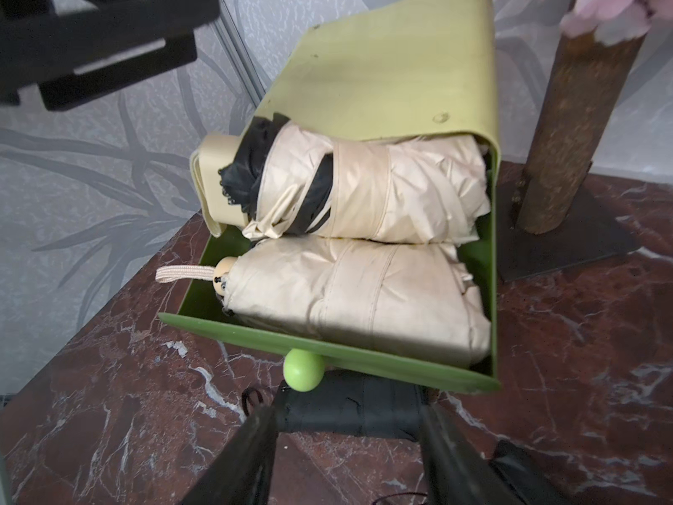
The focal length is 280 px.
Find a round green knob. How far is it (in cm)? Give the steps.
Pixel: (303, 367)
Edges: (283, 366), (323, 376)
Span in pixels = sqrt((323 - 283)^2 + (376 - 366)^2) = 41 px
Real span ≈ 2.3 cm
Depth = focal length * real span / span in pixels = 280 * 2.3 / 41 = 15.7 cm
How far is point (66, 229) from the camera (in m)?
0.496
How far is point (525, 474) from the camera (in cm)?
20.2
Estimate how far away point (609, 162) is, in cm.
39.6
